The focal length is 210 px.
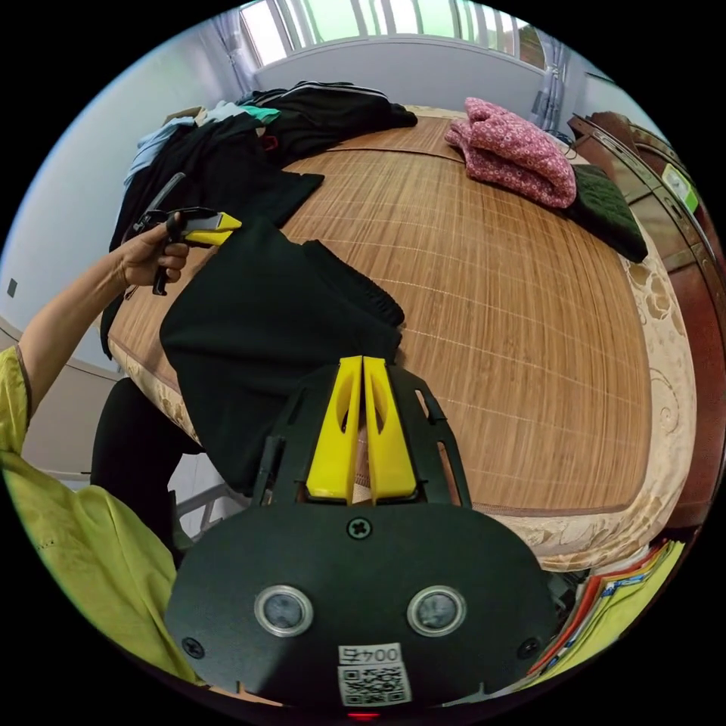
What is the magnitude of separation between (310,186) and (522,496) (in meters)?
0.62

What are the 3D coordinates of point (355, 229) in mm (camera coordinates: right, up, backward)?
(-14, 223, -296)

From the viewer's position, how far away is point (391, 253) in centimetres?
27.2

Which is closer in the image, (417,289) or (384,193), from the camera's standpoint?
(417,289)

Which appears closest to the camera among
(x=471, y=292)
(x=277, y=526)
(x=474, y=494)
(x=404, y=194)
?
(x=277, y=526)

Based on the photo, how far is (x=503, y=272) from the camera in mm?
247

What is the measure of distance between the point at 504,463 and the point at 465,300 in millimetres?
197

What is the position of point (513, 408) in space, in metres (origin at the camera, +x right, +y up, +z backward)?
(0.167, -0.045, -0.198)

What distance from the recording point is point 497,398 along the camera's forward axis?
204 millimetres

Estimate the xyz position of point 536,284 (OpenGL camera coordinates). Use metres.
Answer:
(0.259, 0.125, -0.236)

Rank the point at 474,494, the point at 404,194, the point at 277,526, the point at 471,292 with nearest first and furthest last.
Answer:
the point at 277,526, the point at 474,494, the point at 471,292, the point at 404,194

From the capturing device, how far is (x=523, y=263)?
0.25 meters

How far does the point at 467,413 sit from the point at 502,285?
0.609ft

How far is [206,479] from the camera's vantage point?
778 mm

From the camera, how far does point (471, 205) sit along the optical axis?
290mm

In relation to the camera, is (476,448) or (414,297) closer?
(476,448)

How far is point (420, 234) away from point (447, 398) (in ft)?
0.81

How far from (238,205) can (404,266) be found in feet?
1.37

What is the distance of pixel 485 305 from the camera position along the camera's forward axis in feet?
0.77

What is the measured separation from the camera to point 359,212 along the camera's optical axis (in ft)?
1.01

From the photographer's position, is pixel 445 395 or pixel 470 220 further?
pixel 470 220

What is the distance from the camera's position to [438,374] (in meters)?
0.22

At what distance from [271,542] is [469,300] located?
28.6cm
